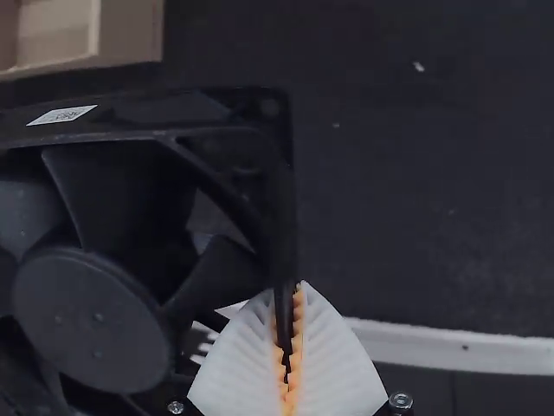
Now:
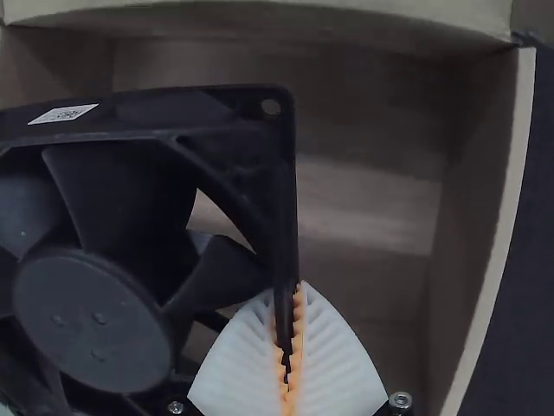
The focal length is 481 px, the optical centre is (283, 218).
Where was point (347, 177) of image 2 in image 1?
out of view
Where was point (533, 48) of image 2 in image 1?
out of view
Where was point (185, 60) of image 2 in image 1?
out of view
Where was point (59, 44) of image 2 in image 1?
out of view
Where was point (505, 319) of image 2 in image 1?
[216, 47]
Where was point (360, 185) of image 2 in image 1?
out of view
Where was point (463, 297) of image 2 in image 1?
out of view
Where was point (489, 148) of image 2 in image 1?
out of view
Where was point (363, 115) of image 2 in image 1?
out of view
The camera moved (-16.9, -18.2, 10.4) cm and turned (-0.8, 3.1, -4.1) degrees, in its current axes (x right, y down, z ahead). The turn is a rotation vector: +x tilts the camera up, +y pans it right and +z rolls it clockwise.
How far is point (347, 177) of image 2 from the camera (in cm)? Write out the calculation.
Match in image 1: out of view, so can't triangulate
Estimated depth ≈ 21.1 cm
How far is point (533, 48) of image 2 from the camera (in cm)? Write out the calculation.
Match in image 1: out of view, so can't triangulate
Estimated depth ≈ 10.1 cm
